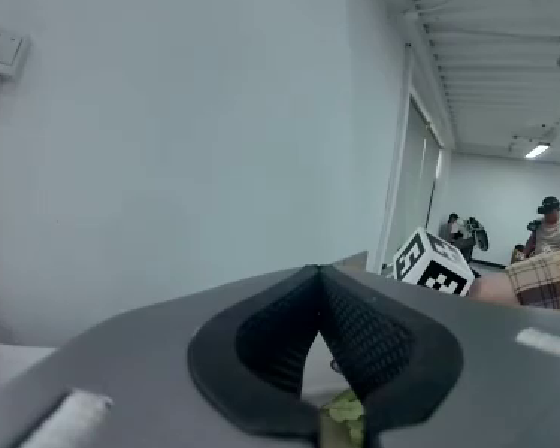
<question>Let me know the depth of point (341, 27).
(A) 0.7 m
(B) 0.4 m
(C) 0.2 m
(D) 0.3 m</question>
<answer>A</answer>
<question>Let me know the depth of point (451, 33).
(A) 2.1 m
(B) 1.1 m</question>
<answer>B</answer>
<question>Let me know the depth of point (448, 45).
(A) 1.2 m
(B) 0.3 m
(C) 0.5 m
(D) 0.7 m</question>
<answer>A</answer>
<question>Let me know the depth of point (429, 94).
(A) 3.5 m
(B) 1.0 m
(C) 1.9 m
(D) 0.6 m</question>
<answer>C</answer>
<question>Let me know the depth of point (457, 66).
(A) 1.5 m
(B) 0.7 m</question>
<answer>A</answer>
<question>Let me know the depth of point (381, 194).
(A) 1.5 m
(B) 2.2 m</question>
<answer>A</answer>
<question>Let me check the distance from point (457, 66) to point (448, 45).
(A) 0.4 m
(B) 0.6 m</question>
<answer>A</answer>
